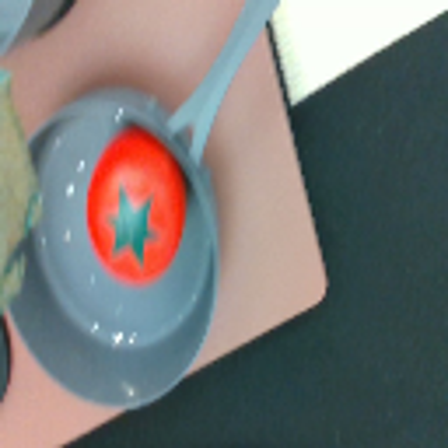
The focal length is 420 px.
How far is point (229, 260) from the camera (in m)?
0.28
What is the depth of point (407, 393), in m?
0.32
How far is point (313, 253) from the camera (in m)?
0.27
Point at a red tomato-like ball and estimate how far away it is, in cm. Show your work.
Location: (138, 190)
Edge pixels: (89, 206), (183, 206)
Apparent span = 183 − 89 = 94 px
Real span ≈ 5.7 cm
Depth = focal length × real span / apparent span = 420 × 5.7 / 94 = 25.5 cm
